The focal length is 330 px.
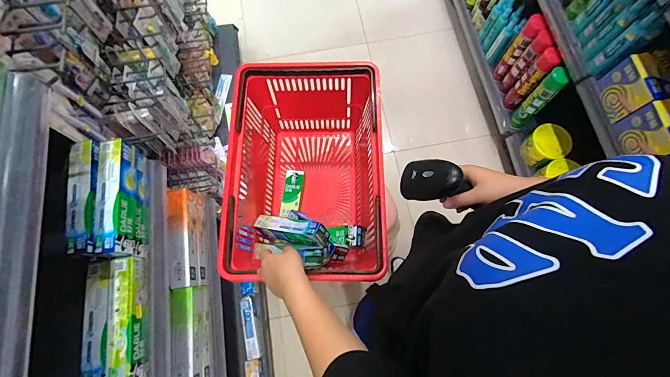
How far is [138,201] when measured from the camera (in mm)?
601

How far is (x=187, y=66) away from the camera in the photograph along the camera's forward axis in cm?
113.8

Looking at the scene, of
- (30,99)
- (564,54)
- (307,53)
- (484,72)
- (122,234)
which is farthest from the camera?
(307,53)

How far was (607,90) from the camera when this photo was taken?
2.967ft

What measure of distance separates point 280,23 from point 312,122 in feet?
3.931

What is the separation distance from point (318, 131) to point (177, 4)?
2.133ft

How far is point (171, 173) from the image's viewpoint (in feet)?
3.372

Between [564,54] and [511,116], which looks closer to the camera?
[564,54]

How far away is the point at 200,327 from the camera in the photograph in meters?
0.775

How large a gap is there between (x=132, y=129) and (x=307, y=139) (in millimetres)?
443

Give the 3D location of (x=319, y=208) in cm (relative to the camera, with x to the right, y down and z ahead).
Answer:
(-4.3, 5.5, 90.2)

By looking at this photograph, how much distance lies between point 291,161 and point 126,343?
560mm

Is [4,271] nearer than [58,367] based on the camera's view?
Yes

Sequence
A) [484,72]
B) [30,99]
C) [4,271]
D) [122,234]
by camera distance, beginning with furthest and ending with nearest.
[484,72]
[122,234]
[30,99]
[4,271]

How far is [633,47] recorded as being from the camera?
2.729ft

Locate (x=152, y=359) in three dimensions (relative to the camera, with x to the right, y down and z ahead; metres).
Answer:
(-0.317, 0.298, 0.568)

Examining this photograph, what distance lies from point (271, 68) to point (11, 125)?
1.535ft

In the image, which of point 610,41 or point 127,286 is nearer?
point 127,286

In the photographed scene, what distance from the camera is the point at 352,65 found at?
2.384ft

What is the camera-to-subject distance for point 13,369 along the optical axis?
337mm

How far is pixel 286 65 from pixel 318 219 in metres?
0.397

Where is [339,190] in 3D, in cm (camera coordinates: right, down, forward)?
(1.2, 0.5, 91.0)

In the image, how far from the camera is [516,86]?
4.085 ft
